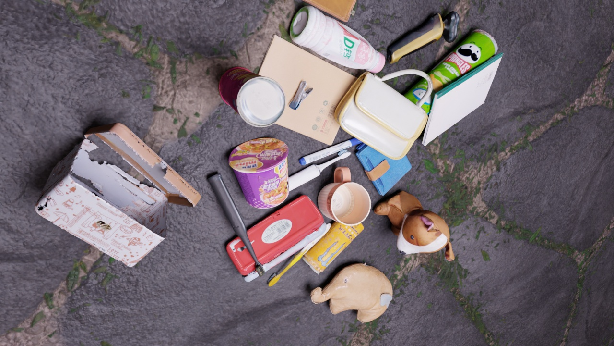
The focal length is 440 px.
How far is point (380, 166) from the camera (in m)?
0.950
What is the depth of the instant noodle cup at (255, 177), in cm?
81.7
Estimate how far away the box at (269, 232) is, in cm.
91.0
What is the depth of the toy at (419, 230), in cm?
96.4
